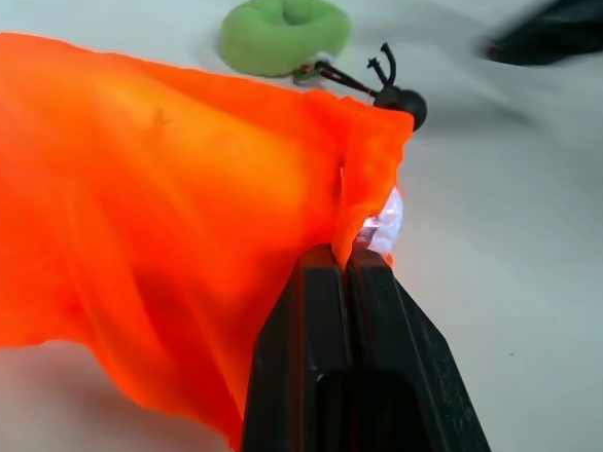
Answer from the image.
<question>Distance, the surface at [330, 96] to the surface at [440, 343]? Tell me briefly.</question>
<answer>Roughly 9.4 centimeters.</answer>
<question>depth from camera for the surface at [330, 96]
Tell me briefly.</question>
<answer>Estimated at 13.5 centimeters.</answer>
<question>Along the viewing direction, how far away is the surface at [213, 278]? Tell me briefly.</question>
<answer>About 10.5 centimeters from the camera.</answer>
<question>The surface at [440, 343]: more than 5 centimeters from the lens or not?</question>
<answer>Yes</answer>
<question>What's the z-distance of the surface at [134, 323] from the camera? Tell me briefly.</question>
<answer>I'd estimate 10.4 centimeters.</answer>
